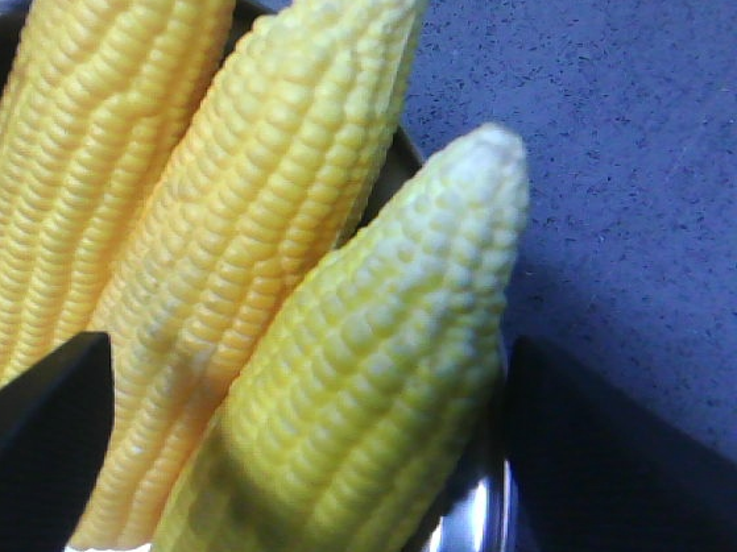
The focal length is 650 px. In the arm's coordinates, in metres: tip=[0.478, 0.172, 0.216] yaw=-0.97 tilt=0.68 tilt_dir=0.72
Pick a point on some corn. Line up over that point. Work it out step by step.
Corn: at (125, 29)
Spot straight below the gripper: (322, 380)
Offset right in the image: about -0.040 m
Offset up in the image: about 0.070 m
Image right, in the arm's axes = (cos(yaw), sin(yaw)) = (cos(-0.97), sin(-0.97)) = (0.565, -0.825)
Image up, in the arm's axes = (-sin(yaw), cos(yaw)) = (0.825, 0.565)
Move = offset right * image right + offset up * image up = -0.040 * (0.565, -0.825) + 0.070 * (0.825, 0.565) = (0.035, 0.073) m
Goal = tip + move = (0.478, 0.172) + (0.035, 0.073) = (0.513, 0.245) m
Distance to move = sqrt(0.035^2 + 0.073^2) = 0.081 m
Lined up to begin with (within 0.02 m)? 0.081 >= 0.02, so no
